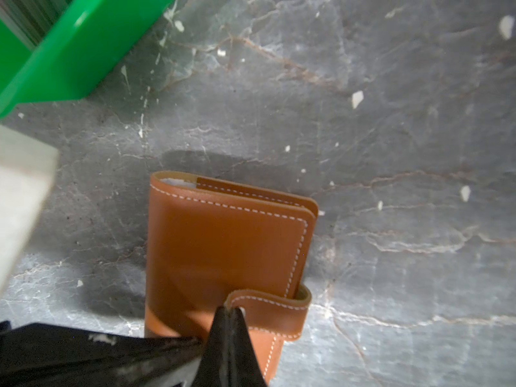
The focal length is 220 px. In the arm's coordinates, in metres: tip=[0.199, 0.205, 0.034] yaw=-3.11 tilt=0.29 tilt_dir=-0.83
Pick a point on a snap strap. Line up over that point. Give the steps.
Snap strap: pixel (271, 314)
Going straight down, the gripper lands at: (230, 305)
Offset right in the picture ≈ 0.019 m
Offset up in the picture ≈ -0.002 m
Picture right, in the arm's axes = (cos(yaw), sin(yaw)) = (cos(-3.11), sin(-3.11)) = (-1.000, -0.032)
Picture up, in the arm's axes = (-sin(yaw), cos(yaw)) = (0.032, -1.000)
Move = offset right × picture right + offset up × picture up = 0.019 × (-1.000, -0.032) + (-0.002) × (0.032, -1.000) = (-0.019, 0.001) m
New position = tip + move = (0.199, 0.205) + (-0.019, 0.001) = (0.180, 0.206) m
Distance to move = √((-0.019)² + 0.001²) = 0.019 m
Lined up to begin with (within 0.02 m)? 0.019 < 0.02, so yes
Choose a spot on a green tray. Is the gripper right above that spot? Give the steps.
Green tray: pixel (33, 67)
Going straight down, the gripper lands at: (230, 305)
Offset right in the picture ≈ -0.057 m
Offset up in the picture ≈ 0.091 m
Picture right, in the arm's axes = (cos(yaw), sin(yaw)) = (cos(-3.11), sin(-3.11)) = (-1.000, -0.032)
Picture up, in the arm's axes = (-sin(yaw), cos(yaw)) = (0.032, -1.000)
Move = offset right × picture right + offset up × picture up = -0.057 × (-1.000, -0.032) + 0.091 × (0.032, -1.000) = (0.060, -0.089) m
New position = tip + move = (0.199, 0.205) + (0.060, -0.089) = (0.259, 0.116) m
Distance to move = √(0.060² + (-0.089)²) = 0.107 m
Lined up (within 0.02 m)? 0.107 ≥ 0.02, so no
